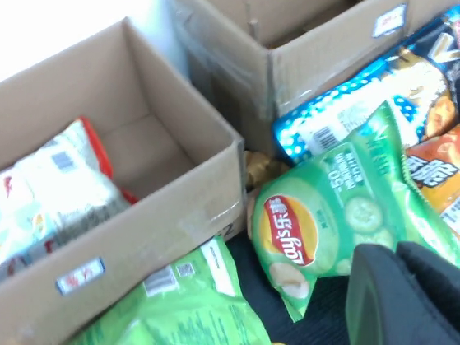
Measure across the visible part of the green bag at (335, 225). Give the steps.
True size ≈ 14.4 cm
Opposite edges: (260, 263), (415, 186)
Size in pixels = sqrt((415 - 260)^2 + (263 - 186)^2) = 173 px
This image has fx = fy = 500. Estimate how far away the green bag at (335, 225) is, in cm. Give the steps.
Distance = focal length * true size / size in pixels = 500 * 14.4 / 173 = 41.6 cm
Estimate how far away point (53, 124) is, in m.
0.533
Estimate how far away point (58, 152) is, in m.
0.475
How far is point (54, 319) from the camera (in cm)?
40.4
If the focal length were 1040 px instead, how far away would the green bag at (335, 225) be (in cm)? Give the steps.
Distance = focal length * true size / size in pixels = 1040 * 14.4 / 173 = 86.6 cm
